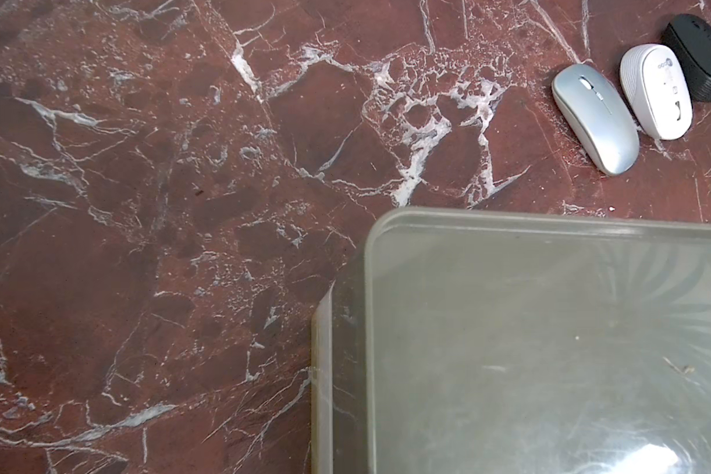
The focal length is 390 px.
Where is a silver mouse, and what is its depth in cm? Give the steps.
Position in the image: (594, 110)
Opposite edges: (567, 67), (630, 166)
Size in pixels = √((630 - 567)² + (166 - 67)²) = 117 px
Actual size ≈ 11.1 cm
Depth = focal length × actual size / size in pixels = 390 × 11.1 / 117 = 37.0 cm
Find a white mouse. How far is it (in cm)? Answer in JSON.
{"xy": [653, 81], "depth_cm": 39.3}
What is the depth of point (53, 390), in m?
0.267
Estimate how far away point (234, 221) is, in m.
0.310
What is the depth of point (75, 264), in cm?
28.1
